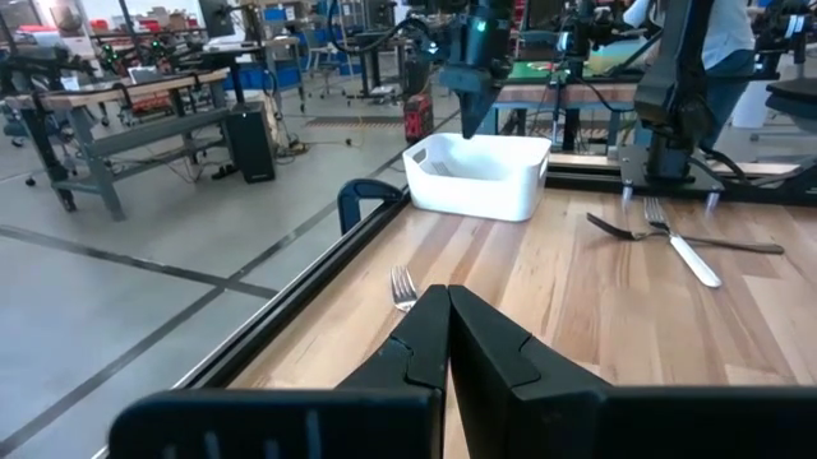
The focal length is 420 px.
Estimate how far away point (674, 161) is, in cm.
58.4
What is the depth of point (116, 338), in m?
1.825
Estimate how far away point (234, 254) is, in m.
2.469
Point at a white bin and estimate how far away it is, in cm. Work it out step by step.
Location: (483, 189)
Edges: (406, 173), (543, 180)
Span in the image = √((543 − 406)² + (180 − 173)²) = 137 px
Physical span ≈ 18.9 cm
Distance from the camera = focal length × physical span / span in the image = 420 × 18.9 / 137 = 57.9 cm
